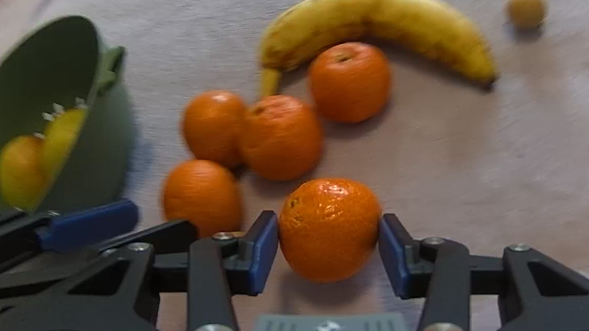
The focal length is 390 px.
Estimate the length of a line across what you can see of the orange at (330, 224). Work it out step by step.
Physical size ~ 4.0 cm
Opposite edges: (330, 178), (330, 282)
Size in the image = 282 - 178 = 104 px
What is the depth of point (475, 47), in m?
0.206
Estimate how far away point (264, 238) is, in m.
0.117
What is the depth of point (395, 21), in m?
0.223
